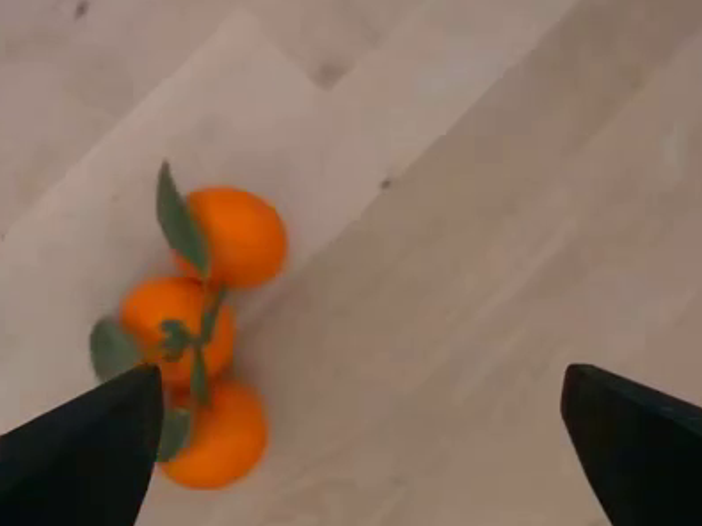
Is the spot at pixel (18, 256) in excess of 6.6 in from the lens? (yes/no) Yes
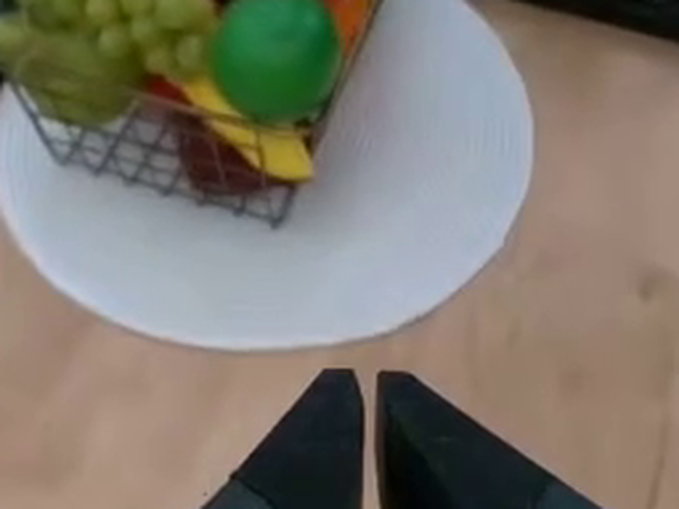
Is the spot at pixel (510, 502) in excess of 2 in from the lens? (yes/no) Yes
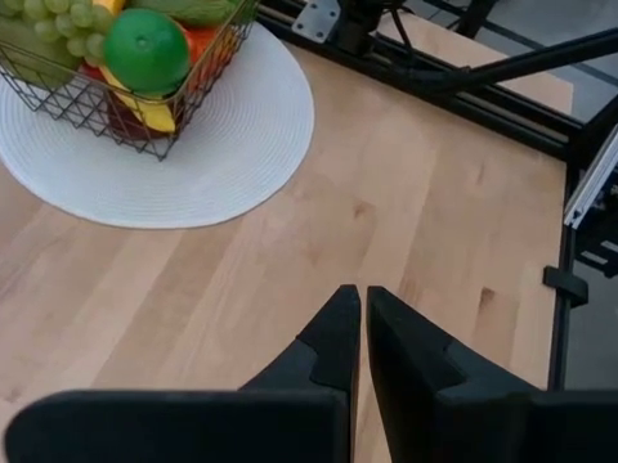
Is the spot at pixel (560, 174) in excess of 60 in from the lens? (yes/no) No
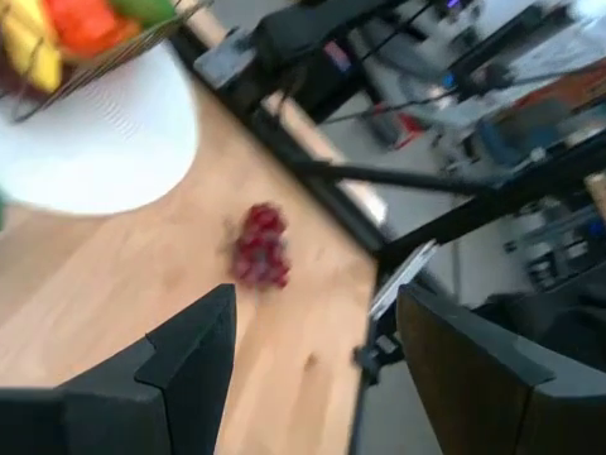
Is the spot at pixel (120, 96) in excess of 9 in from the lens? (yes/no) Yes
